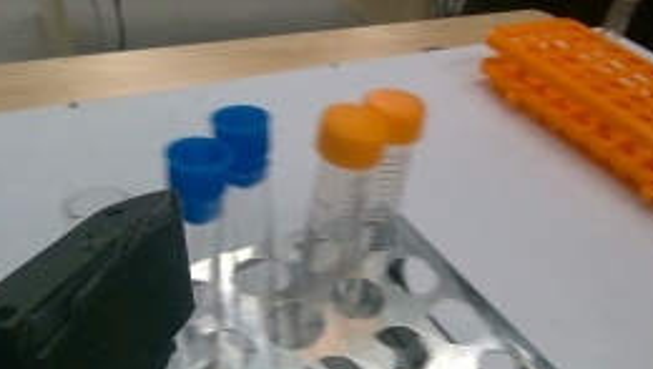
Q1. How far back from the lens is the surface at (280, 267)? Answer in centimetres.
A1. 18.7

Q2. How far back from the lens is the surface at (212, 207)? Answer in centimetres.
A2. 14.2

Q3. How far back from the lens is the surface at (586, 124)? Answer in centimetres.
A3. 40.5

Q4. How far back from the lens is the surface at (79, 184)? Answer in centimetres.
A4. 32.0

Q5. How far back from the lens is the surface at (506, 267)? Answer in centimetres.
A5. 30.4

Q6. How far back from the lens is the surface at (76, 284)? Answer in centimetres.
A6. 6.7

